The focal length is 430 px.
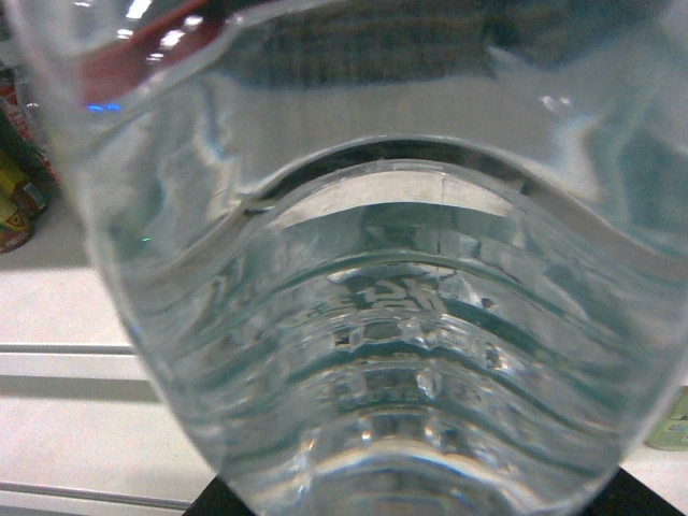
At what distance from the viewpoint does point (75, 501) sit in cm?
54.9

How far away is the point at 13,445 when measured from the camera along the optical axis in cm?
62.1

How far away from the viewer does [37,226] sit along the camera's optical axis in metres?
0.578

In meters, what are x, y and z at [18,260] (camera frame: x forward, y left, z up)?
(0.524, 0.409, 0.007)

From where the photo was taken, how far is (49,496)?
0.558m

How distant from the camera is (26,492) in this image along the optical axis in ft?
1.863

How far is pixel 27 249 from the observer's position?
0.539 metres

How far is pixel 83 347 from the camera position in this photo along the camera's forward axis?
395mm

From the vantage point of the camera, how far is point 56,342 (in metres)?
0.402

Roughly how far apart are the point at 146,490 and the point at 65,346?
250 millimetres

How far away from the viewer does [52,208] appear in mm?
606

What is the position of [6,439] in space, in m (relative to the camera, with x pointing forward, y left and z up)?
(0.631, 0.508, -0.256)

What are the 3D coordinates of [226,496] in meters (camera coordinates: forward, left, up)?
(0.075, 0.022, -0.041)
